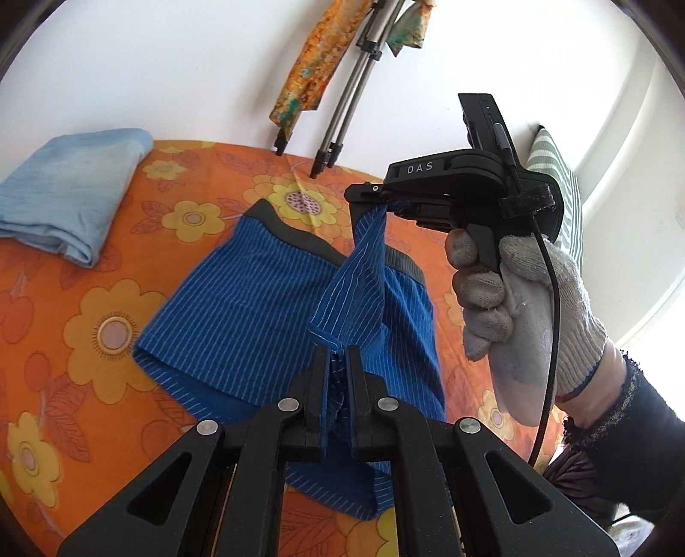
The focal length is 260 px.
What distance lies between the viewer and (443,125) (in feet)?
1.641

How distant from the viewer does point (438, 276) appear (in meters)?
0.387

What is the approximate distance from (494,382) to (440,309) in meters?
0.181

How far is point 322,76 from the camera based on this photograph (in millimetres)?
320

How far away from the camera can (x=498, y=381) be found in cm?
14.9

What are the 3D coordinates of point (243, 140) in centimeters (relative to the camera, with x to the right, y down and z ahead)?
(-17.5, -26.9, 41.6)

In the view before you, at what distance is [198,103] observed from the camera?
325 mm

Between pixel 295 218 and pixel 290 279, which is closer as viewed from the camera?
pixel 290 279

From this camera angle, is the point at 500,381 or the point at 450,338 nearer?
the point at 500,381

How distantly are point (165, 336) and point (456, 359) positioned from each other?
294 millimetres

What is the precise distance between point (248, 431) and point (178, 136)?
50.0 centimetres

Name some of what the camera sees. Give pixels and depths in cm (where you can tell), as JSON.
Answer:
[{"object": "folded pale blue cloth", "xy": [64, 193]}, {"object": "blue striped pants", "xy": [240, 317], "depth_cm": 19.9}]

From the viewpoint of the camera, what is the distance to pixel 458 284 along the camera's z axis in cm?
16.6

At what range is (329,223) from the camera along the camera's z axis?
1.158 ft

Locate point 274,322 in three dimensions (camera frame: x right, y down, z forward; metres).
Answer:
(-0.052, 0.031, 0.209)

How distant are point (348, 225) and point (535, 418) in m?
0.326

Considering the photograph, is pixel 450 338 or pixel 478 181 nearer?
pixel 478 181

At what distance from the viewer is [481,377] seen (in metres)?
0.276
